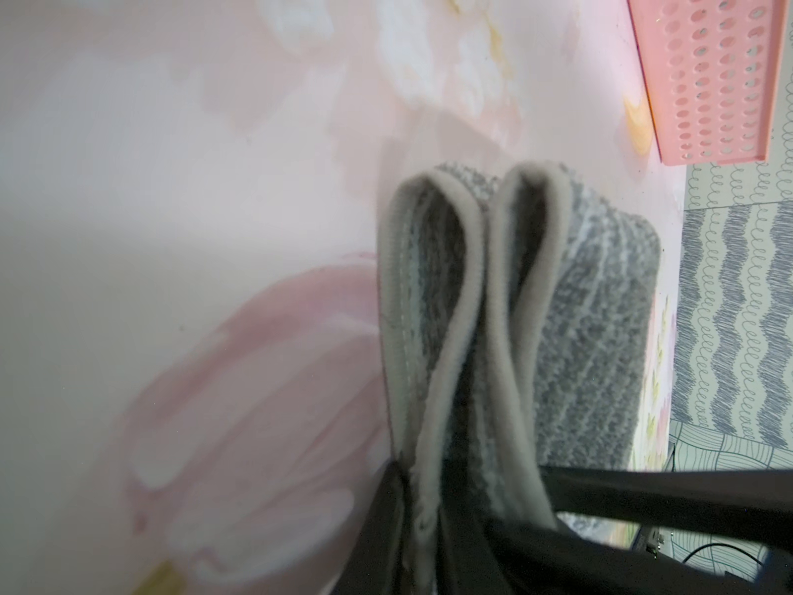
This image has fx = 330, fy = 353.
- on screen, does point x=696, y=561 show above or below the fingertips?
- Below
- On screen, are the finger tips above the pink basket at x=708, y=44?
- No
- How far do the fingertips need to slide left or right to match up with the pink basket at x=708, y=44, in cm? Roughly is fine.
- Right by 22 centimetres
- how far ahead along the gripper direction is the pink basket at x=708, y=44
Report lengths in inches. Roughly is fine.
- 9 inches
